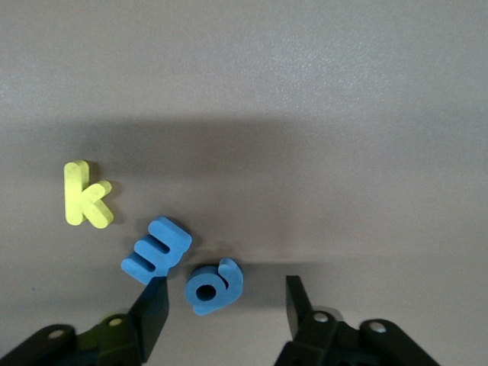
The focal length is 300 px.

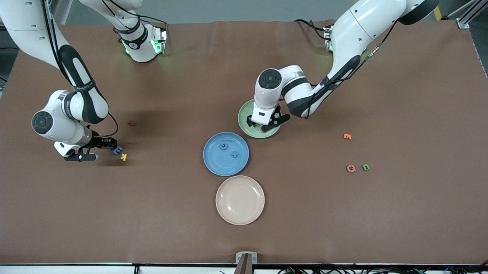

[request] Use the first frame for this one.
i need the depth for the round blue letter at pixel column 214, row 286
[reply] The round blue letter at pixel column 214, row 286 lies at roughly 15.8 cm from the camera.
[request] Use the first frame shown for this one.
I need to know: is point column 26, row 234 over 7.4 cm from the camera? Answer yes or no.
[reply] yes
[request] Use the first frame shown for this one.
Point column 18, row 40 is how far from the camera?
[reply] The range from the camera to point column 18, row 40 is 13.8 cm.
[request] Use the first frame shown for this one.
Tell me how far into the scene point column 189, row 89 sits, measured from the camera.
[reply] From the lens, point column 189, row 89 is about 14.2 cm away.
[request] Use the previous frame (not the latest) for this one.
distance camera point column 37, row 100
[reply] Point column 37, row 100 has a depth from the camera of 14.5 cm.
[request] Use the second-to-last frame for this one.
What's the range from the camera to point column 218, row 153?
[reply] The estimated depth of point column 218, row 153 from the camera is 14.9 cm.
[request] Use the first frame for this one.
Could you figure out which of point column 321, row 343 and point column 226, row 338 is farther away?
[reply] Seen from the camera, of point column 321, row 343 and point column 226, row 338 the further one is point column 226, row 338.
